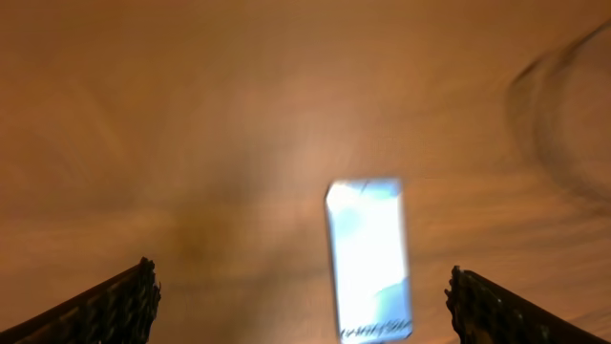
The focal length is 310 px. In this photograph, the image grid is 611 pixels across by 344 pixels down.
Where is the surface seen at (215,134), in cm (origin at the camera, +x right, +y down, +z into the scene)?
(-8.8, -3.7, 29.8)

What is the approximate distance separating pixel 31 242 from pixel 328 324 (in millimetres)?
281

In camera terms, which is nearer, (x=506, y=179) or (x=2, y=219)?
(x=2, y=219)

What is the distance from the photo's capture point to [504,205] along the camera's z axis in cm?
33.6

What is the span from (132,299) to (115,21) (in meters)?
0.31

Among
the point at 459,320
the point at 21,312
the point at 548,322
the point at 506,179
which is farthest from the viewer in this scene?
the point at 506,179

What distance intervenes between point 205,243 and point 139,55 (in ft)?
0.62

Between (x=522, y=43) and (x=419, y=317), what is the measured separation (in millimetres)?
326

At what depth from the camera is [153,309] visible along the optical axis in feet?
0.31

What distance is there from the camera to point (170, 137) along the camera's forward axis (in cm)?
29.3

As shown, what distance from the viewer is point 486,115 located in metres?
0.34

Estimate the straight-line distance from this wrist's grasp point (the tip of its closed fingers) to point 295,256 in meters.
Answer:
0.21

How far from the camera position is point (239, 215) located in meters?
0.30

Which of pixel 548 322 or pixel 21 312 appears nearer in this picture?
pixel 548 322

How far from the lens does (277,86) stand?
31.0 centimetres

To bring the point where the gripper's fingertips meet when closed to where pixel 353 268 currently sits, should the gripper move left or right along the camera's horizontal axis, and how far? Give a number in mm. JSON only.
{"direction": "right", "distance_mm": 47}

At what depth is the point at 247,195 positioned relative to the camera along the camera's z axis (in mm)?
299

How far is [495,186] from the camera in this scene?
33.6 cm

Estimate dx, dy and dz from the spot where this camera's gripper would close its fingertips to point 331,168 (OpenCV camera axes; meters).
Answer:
(0.026, -0.038, 0.216)

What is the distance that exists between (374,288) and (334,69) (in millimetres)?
224

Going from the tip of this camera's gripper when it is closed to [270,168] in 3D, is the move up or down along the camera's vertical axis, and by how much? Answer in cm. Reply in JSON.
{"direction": "up", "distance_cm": 3.8}

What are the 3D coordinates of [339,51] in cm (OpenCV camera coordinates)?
(3.4, -12.6, 32.0)

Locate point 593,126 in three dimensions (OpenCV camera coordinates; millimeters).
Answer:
(334, -54, 358)

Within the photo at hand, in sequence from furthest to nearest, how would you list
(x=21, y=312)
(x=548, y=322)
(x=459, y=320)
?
1. (x=21, y=312)
2. (x=459, y=320)
3. (x=548, y=322)

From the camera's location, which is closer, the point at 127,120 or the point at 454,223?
the point at 127,120

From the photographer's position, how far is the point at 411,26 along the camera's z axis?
33.3 centimetres

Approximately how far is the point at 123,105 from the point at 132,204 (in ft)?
0.31
